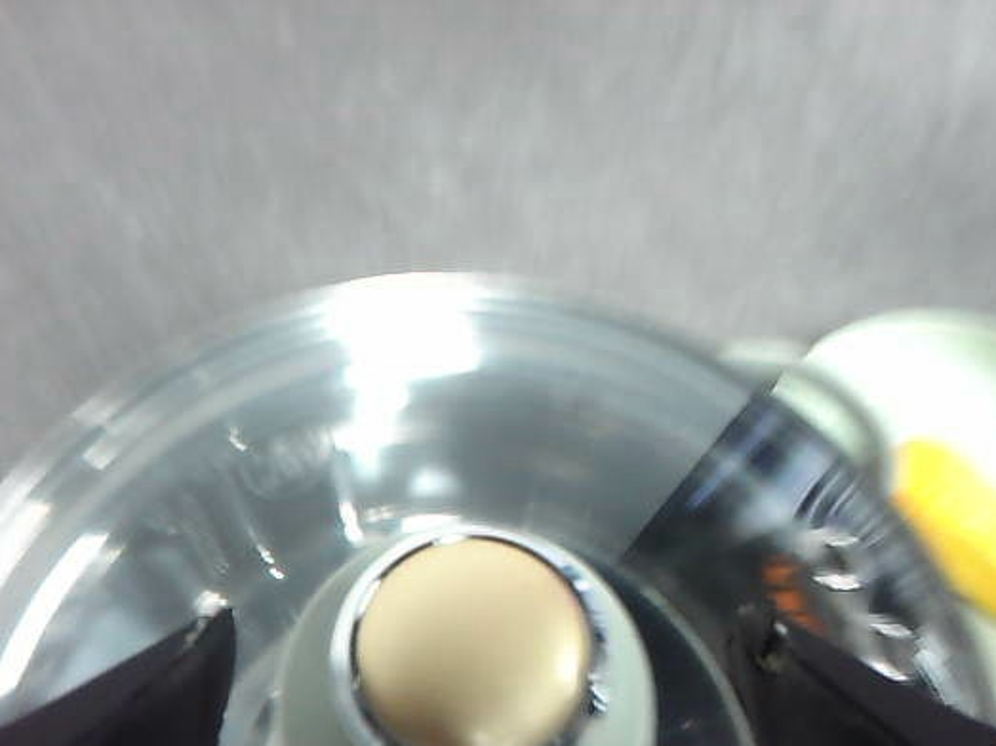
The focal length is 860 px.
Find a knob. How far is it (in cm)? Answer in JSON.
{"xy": [473, 657], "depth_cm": 14.1}
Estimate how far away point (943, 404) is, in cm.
41.0
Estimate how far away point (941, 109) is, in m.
0.531
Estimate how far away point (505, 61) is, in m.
0.527
